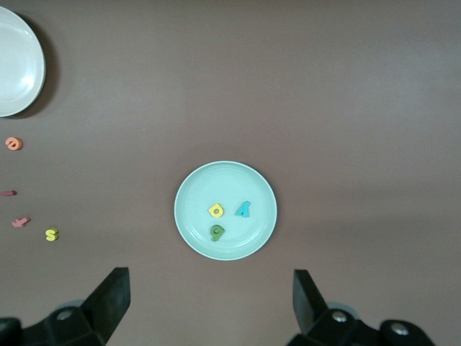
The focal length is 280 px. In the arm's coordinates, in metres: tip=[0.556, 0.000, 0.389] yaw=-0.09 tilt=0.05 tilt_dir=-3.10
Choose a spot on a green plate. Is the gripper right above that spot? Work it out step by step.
Green plate: pixel (226, 183)
Going straight down, the gripper lands at: (235, 180)
Gap right in the image ≈ -0.016 m
Gap up in the image ≈ -0.007 m
Image right, in the arm's axes = (cos(yaw), sin(yaw)) = (cos(-0.09), sin(-0.09)) = (0.996, -0.090)
Image up, in the arm's axes = (-sin(yaw), cos(yaw)) = (0.090, 0.996)
Move = gap right × image right + gap up × image up = -0.016 × (0.996, -0.090) + (-0.007) × (0.090, 0.996) = (-0.017, -0.006) m
Target = tip + move = (0.556, 0.000) + (-0.017, -0.006) = (0.539, -0.006) m
Distance to move = √((-0.017)² + (-0.006)²) = 0.018 m
Lined up (within 0.02 m)? 0.018 < 0.02, so yes
